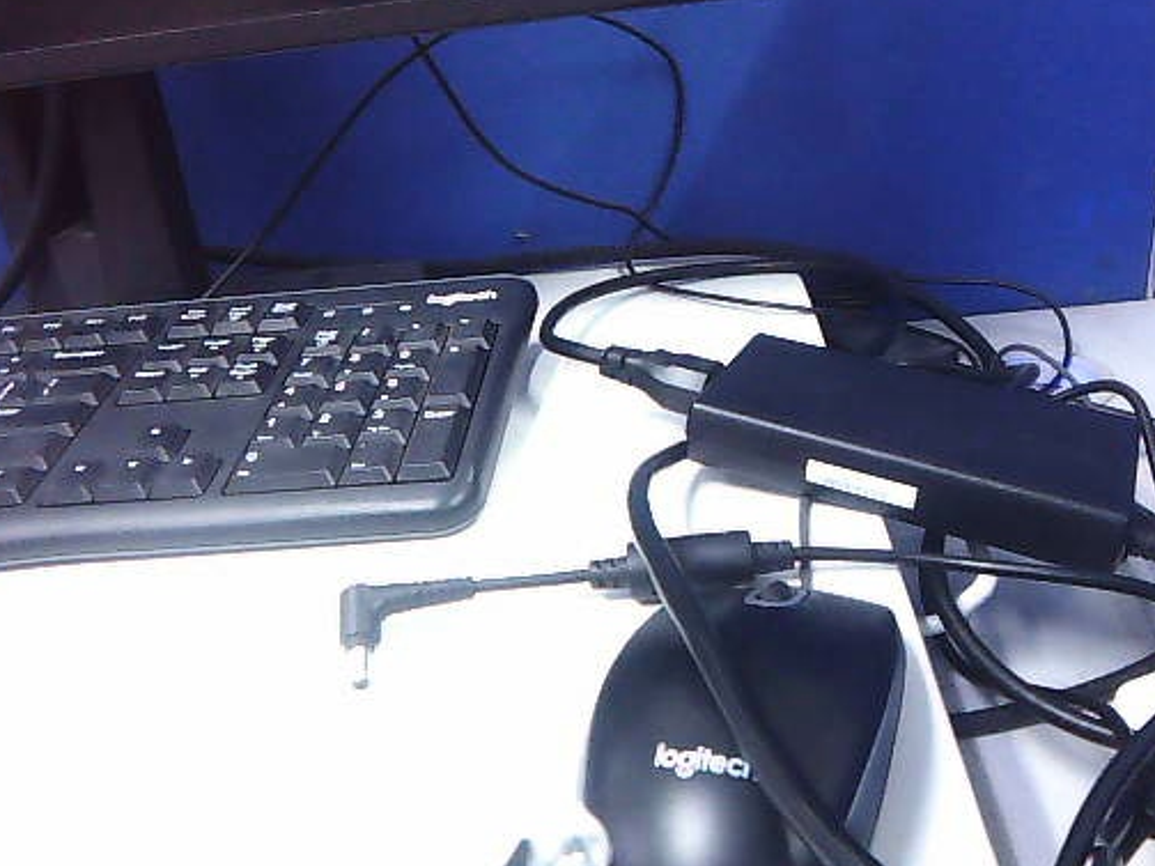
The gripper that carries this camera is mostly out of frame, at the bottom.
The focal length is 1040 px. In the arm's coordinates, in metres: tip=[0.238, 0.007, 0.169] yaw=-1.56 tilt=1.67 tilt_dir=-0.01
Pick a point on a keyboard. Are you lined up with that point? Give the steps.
Keyboard: at (313, 414)
Spot straight below the gripper: below the picture
Error right in the picture: about -0.122 m
Error up in the picture: about 0.267 m
Picture right, in the arm's axes = (cos(yaw), sin(yaw)) = (cos(-1.56), sin(-1.56)) = (0.011, -1.000)
Picture up, in the arm's axes = (-sin(yaw), cos(yaw)) = (1.000, 0.011)
Move = error right * picture right + error up * picture up = -0.122 * (0.011, -1.000) + 0.267 * (1.000, 0.011) = (0.266, 0.125) m
Target = tip + move = (0.238, 0.007) + (0.266, 0.125) = (0.504, 0.132) m
Distance to move = sqrt(0.266^2 + 0.125^2) = 0.294 m
Lined up (within 0.02 m)? 0.294 >= 0.02, so no
